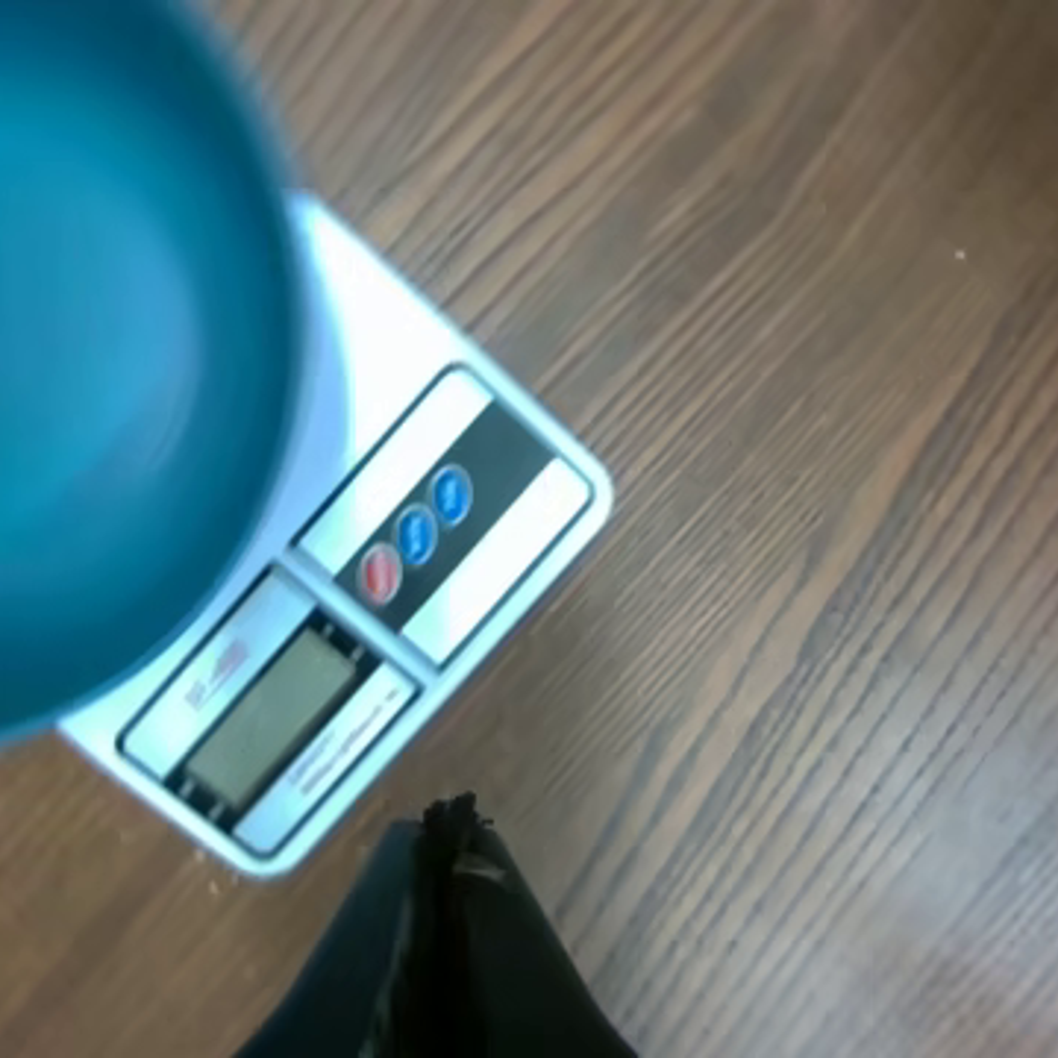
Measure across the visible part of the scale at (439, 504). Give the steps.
True size ≈ 15.4 cm
Edges: (92, 760), (469, 340)
Size in pixels = √((469 - 92)² + (760 - 340)²) = 564 px
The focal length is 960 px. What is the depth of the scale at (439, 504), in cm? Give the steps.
Depth = focal length × true size / size in pixels = 960 × 15.4 / 564 = 26.2 cm
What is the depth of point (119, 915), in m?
0.284
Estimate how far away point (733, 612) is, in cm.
28.4
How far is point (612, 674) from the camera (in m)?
0.284
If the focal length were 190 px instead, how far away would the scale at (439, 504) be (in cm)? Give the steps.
Depth = focal length × true size / size in pixels = 190 × 15.4 / 564 = 5.2 cm
